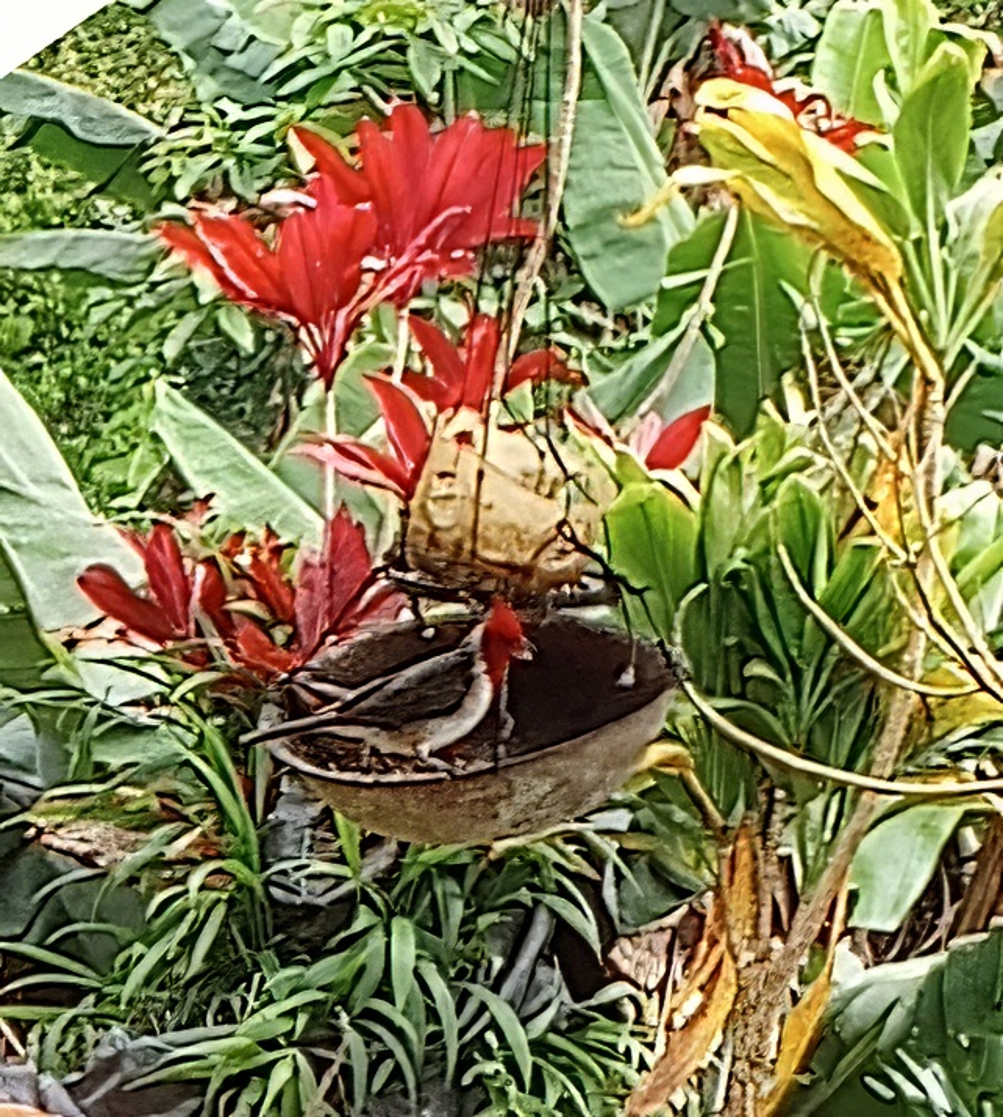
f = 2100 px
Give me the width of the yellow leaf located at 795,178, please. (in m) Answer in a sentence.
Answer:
The breadth of the yellow leaf located at 795,178 is about 0.07 m.
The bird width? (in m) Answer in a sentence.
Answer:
The true width of the bird is 0.06 m.
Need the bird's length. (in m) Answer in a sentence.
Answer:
The true length of the bird, not its pixel size, is 0.21 m.
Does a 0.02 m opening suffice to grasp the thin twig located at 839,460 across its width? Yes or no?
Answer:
Yes.
